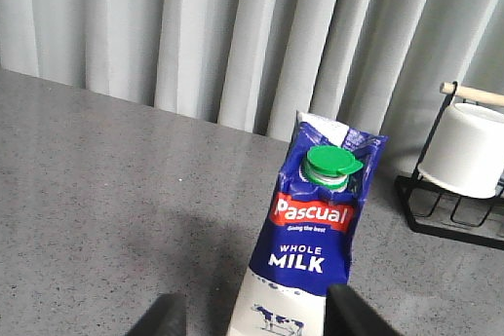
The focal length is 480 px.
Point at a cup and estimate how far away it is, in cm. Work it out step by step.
Position in the image: (475, 138)
Opposite edges: (465, 195), (503, 114)
Span in pixels = √((503 − 465)² + (195 − 114)²) = 89 px
Physical span ≈ 10.1 cm
Depth = focal length × physical span ÷ span in pixels = 480 × 10.1 ÷ 89 = 54.5 cm
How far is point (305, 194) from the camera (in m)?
0.288
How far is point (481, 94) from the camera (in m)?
0.574
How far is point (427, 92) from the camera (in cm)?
69.3
